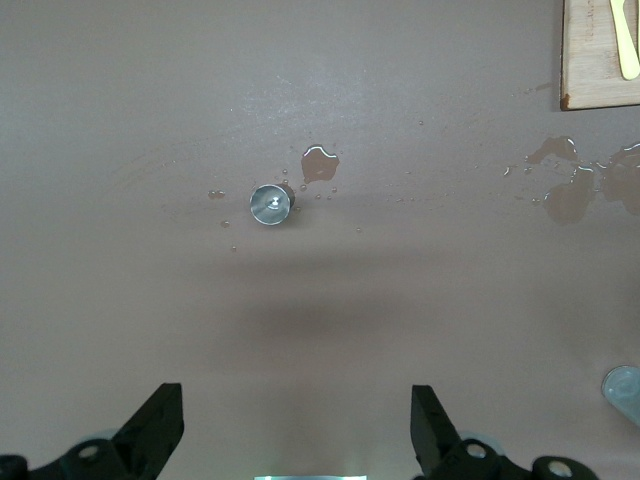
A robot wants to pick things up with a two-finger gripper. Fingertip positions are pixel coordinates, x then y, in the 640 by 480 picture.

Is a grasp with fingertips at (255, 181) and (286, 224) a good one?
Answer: Yes

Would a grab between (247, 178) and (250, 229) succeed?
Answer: No

